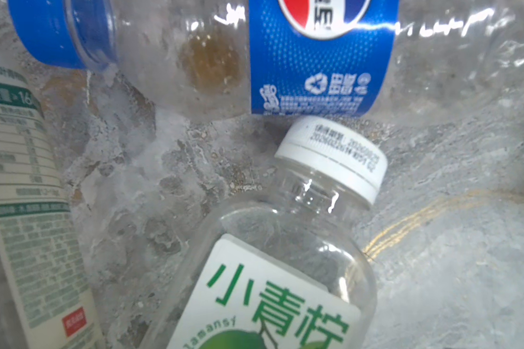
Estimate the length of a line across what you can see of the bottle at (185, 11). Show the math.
Real size ≈ 15.2 cm
Edge pixels: (8, 5), (511, 23)
Size in pixels = √((511 - 8)² + (23 - 5)²) = 503 px
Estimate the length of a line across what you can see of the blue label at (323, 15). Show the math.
Real size ≈ 4.1 cm
Edge pixels: (249, 14), (397, 16)
Size in pixels = √((397 - 249)² + (16 - 14)²) = 148 px
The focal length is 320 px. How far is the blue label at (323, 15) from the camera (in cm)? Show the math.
Depth = focal length · real size / size in pixels = 320 · 4.1 / 148 = 8.9 cm
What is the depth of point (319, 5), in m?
0.085
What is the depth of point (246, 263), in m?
0.088
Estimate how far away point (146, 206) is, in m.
0.138
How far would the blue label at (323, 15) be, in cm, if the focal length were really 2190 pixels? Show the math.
Depth = focal length · real size / size in pixels = 2190 · 4.1 / 148 = 60.7 cm
